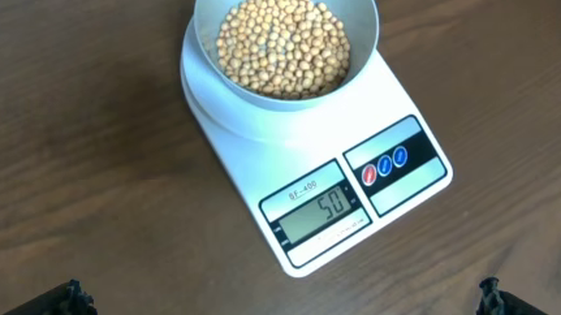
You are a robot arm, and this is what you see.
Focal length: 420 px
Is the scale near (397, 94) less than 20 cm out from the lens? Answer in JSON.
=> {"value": false}
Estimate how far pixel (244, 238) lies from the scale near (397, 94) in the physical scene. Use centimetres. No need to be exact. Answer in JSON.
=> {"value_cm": 16}
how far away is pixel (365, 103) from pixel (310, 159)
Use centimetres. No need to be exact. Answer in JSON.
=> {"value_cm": 6}
